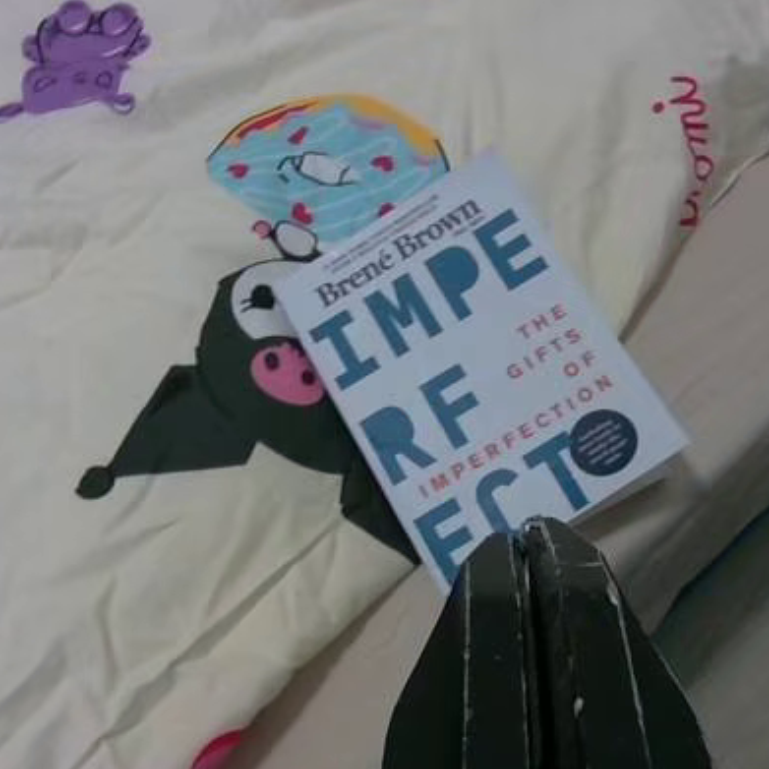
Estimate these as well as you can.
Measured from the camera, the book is 0.416 meters away.
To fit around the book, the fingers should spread 0.140 meters.
